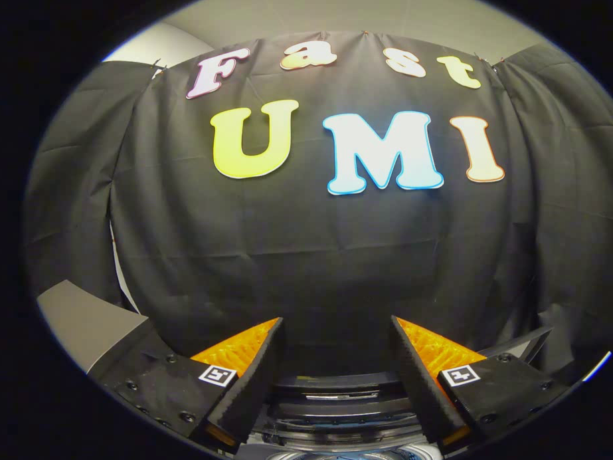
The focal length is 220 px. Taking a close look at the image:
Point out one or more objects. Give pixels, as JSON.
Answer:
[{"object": "washing machine", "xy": [337, 403]}]

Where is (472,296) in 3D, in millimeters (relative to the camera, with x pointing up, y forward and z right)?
(-281, 584, 591)

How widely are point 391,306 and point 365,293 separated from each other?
106 mm

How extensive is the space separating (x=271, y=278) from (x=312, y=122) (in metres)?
0.586

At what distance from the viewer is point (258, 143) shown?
2.149 ft

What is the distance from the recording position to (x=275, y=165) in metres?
0.649

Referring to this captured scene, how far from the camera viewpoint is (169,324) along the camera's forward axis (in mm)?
685

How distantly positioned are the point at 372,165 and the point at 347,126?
16.9cm

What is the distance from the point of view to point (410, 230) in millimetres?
596

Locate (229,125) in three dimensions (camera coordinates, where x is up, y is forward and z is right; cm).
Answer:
(42.1, 65.7, -29.0)

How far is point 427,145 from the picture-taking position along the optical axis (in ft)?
1.847

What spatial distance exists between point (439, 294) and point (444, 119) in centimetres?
70.6

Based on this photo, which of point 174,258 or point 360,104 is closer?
point 360,104

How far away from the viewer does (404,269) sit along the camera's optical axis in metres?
0.609

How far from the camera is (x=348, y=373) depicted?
0.677 metres

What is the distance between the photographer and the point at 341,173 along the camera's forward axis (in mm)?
616

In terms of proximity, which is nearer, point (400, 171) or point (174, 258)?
point (400, 171)
